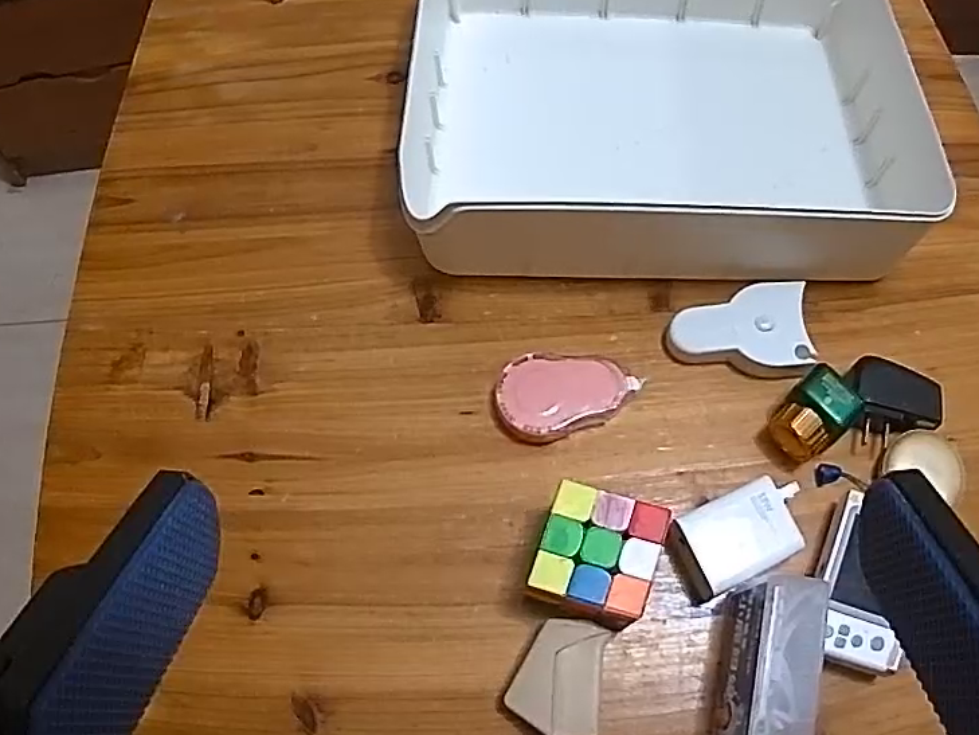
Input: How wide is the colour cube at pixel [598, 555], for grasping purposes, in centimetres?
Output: 5 centimetres
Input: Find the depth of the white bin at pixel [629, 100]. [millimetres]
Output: 557 millimetres
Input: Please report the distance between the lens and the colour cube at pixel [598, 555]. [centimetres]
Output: 35 centimetres
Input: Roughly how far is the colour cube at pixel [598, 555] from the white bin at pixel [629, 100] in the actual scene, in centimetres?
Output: 32 centimetres
